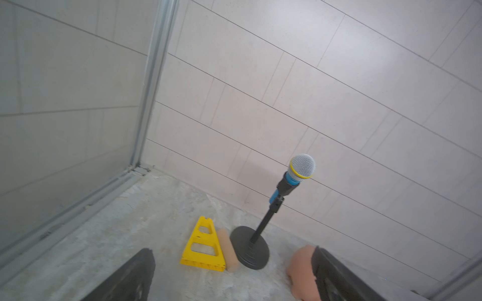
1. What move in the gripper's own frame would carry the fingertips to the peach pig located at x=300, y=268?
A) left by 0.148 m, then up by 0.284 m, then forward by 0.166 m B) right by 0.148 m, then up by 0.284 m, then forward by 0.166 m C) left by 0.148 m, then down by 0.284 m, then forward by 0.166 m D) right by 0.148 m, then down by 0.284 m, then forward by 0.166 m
D
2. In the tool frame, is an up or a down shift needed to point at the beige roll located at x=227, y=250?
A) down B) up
A
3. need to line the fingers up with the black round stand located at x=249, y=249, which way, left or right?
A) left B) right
B
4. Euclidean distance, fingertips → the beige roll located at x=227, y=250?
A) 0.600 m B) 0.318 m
B
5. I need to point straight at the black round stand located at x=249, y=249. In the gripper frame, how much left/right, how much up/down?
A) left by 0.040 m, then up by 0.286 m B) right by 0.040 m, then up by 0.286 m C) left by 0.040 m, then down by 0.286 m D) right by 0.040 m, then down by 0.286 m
D
